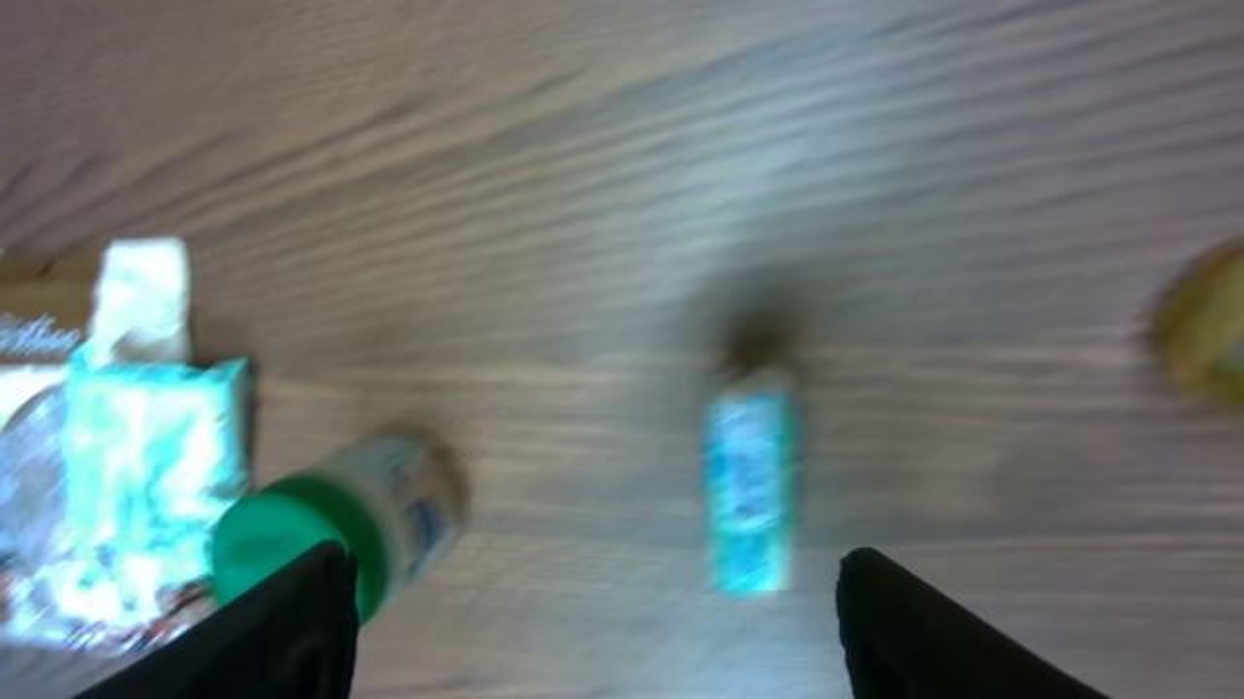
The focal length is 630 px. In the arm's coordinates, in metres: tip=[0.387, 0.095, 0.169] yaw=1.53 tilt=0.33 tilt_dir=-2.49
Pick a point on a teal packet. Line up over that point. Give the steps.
Teal packet: pixel (749, 449)
Where the gripper would land: (707, 359)
Gap right in the picture ≈ 0.019 m
Gap up in the picture ≈ -0.019 m
Picture right, in the arm's axes = (cos(yaw), sin(yaw)) = (cos(1.53), sin(1.53)) = (0.041, 0.999)
Picture up, in the arm's axes = (-sin(yaw), cos(yaw)) = (-0.999, 0.041)
Move = gap right * picture right + gap up * picture up = 0.019 * (0.041, 0.999) + (-0.019) * (-0.999, 0.041) = (0.020, 0.018) m
New position = tip + move = (0.387, 0.095) + (0.020, 0.018) = (0.407, 0.113) m
Distance to move = sqrt(0.020^2 + 0.018^2) = 0.027 m
Lined up to begin with (within 0.02 m)? 0.027 >= 0.02, so no
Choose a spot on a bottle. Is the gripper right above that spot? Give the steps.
Bottle: pixel (374, 501)
Where the gripper would land: (707, 359)
Gap right in the picture ≈ -0.122 m
Gap up in the picture ≈ -0.052 m
Picture right, in the arm's axes = (cos(yaw), sin(yaw)) = (cos(1.53), sin(1.53)) = (0.041, 0.999)
Picture up, in the arm's axes = (-sin(yaw), cos(yaw)) = (-0.999, 0.041)
Move = gap right * picture right + gap up * picture up = -0.122 * (0.041, 0.999) + (-0.052) * (-0.999, 0.041) = (0.047, -0.124) m
New position = tip + move = (0.387, 0.095) + (0.047, -0.124) = (0.434, -0.029) m
Distance to move = sqrt(0.047^2 + (-0.124)^2) = 0.133 m
Lined up (within 0.02 m)? 0.133 >= 0.02, so no
